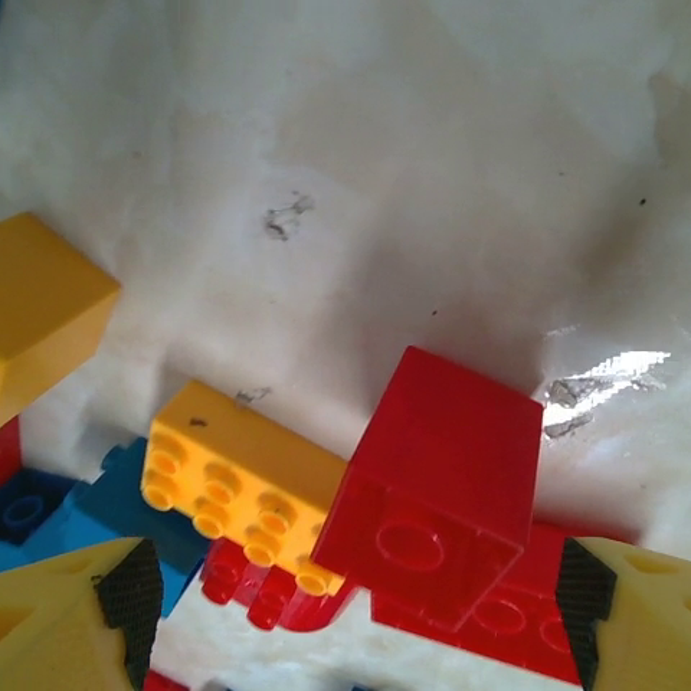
Question: Left of the end effector or right of it, where's the tilted red square brick @ (451, 482)?
Answer: right

Question: how far forward along the approach axis is the yellow brick @ (242, 482) relative to the finger tips
Round it.
Answer: about 5 centimeters

Question: side-to-side offset of the yellow brick @ (242, 482) from fingertips
Round it.
Answer: left by 3 centimeters

